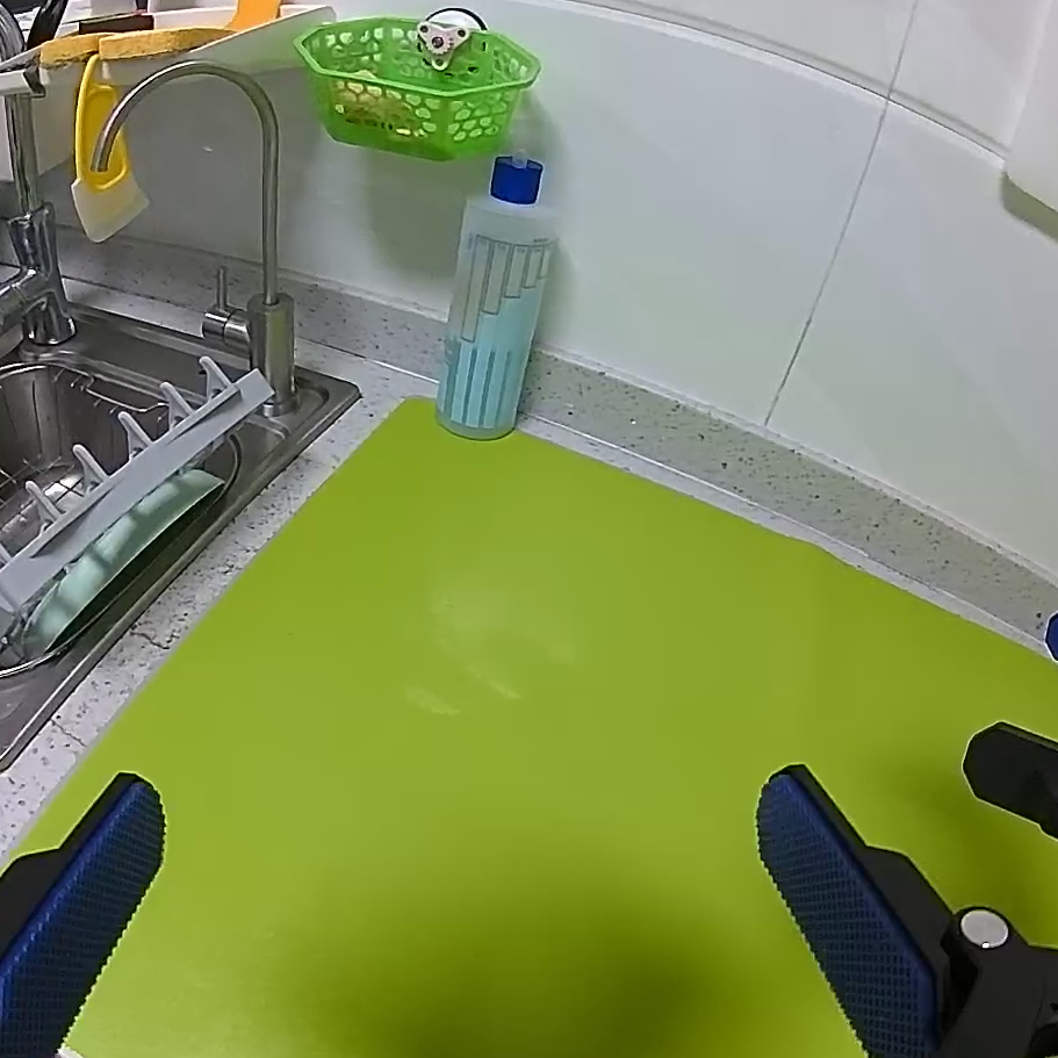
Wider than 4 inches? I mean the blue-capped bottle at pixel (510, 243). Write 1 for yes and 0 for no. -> 0
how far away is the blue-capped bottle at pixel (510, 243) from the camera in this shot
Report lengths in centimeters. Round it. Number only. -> 43
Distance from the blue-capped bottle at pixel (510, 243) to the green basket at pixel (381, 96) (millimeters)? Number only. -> 128
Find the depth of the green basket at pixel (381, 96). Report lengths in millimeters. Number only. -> 353
